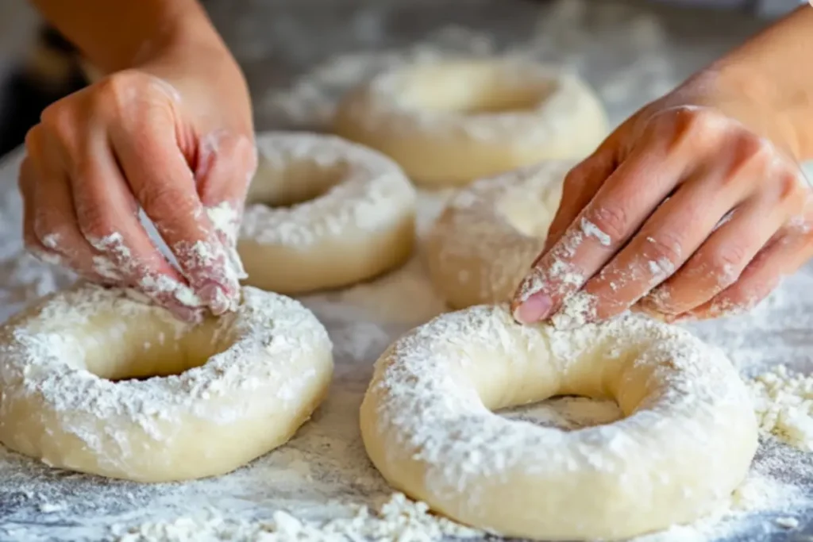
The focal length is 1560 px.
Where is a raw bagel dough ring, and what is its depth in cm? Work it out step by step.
Location: (473, 117)
Opposite edges: (334, 122), (605, 114)
Size in the image = √((605 - 334)² + (122 - 114)²) = 271 px
Real size ≈ 12.0 cm
Distance from the camera = focal length × real size / size in the image = 1560 × 12.0 / 271 = 69.1 cm
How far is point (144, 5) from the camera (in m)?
0.59
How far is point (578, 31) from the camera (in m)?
0.85
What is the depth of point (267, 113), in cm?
76.0
